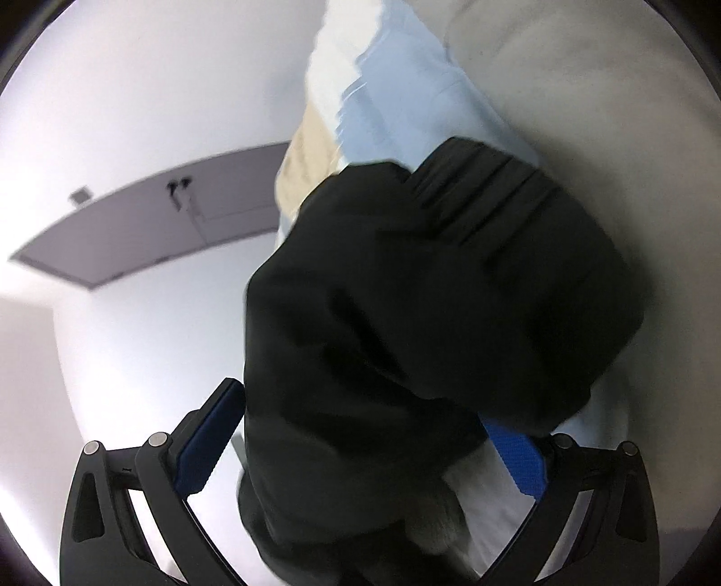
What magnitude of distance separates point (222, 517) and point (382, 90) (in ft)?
7.691

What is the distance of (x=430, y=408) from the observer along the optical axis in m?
0.092

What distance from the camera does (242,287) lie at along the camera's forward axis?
171.8 centimetres

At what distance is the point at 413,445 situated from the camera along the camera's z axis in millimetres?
94

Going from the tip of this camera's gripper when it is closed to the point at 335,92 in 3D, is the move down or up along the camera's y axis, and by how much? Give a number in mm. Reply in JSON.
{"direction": "up", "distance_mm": 220}

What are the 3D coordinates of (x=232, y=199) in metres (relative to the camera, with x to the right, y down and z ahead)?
(-0.617, -0.505, 1.204)

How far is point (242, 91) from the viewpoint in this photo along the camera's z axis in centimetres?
59.8

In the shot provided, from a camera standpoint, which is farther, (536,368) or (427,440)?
(427,440)

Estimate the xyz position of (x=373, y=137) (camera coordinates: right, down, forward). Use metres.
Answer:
(0.010, -0.106, 0.156)

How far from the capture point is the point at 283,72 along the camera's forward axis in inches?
22.97

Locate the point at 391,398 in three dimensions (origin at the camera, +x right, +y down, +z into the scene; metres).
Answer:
(0.012, 0.033, 0.090)

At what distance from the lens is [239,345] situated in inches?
65.48

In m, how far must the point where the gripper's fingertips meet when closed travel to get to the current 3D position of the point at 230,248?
1.856

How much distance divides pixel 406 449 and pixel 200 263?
6.284 feet

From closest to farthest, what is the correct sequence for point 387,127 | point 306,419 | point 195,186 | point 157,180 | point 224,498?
point 306,419, point 387,127, point 157,180, point 195,186, point 224,498

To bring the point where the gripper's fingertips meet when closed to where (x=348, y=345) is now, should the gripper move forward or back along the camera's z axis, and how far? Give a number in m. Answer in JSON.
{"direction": "back", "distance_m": 0.044}

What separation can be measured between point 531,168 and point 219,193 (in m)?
1.323

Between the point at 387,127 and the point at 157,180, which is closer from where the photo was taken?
the point at 387,127

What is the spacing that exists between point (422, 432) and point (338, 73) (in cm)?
25.6

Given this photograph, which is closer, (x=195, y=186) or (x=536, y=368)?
(x=536, y=368)

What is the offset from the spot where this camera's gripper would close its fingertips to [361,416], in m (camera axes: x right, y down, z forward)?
(0.000, 0.002, -0.040)

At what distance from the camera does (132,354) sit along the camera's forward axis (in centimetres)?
140.5

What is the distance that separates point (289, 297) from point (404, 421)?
5.9 cm

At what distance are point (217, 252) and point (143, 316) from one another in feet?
2.301

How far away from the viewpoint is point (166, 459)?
0.058 metres

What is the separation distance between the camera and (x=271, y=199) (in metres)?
1.355

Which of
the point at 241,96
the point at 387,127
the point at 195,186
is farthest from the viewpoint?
the point at 195,186
